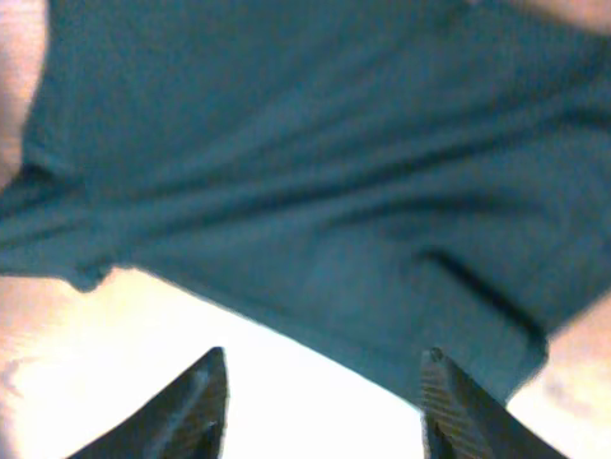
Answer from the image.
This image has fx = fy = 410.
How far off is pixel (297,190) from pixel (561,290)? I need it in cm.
24.3 centimeters

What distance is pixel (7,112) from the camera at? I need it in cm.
46.7 centimeters

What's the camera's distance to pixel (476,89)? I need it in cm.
33.0 centimeters

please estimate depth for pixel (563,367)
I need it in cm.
34.0 centimeters

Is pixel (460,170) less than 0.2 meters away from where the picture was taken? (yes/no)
no

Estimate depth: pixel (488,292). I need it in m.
0.348 meters

